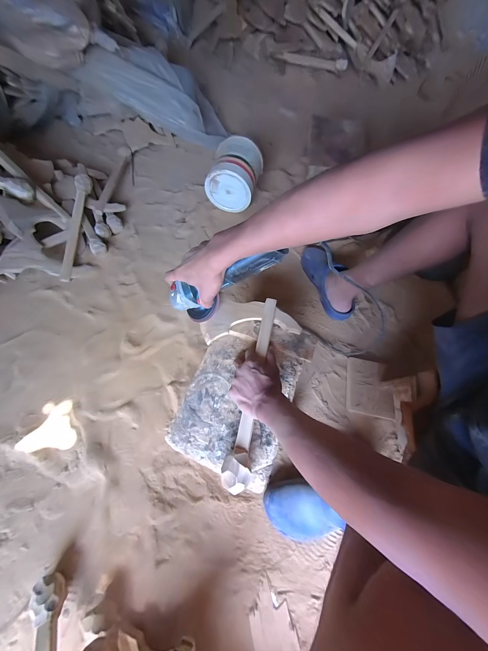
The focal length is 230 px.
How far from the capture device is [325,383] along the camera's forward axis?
0.664 m

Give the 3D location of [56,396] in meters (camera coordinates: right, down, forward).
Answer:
(-0.498, 0.188, 0.617)

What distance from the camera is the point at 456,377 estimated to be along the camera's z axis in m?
0.413

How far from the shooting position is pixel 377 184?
23.3 cm

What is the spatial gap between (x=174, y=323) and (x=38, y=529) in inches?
21.34

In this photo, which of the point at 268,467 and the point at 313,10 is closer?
the point at 268,467

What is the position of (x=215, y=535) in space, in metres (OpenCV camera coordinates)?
(-0.063, 0.455, 0.517)

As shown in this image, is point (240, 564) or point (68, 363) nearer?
point (240, 564)

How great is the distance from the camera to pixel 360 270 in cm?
62.0

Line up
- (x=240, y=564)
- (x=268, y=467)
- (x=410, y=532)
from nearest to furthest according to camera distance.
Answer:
1. (x=410, y=532)
2. (x=268, y=467)
3. (x=240, y=564)

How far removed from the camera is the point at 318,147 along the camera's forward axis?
2.790ft

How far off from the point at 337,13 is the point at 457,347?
66.08 inches

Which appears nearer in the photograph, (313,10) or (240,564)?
(240,564)

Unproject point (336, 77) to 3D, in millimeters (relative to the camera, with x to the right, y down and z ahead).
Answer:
(495, -1336, 1250)

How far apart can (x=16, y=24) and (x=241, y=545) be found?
1.509 meters

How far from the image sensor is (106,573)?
48.2cm

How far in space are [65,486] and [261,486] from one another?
468 millimetres

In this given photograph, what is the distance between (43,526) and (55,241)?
0.786 meters

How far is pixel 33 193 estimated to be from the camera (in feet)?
2.278

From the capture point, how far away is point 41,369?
64.0 centimetres

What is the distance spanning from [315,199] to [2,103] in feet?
4.344

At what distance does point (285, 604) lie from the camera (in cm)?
47.5

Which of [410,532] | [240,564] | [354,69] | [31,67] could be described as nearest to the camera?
[410,532]
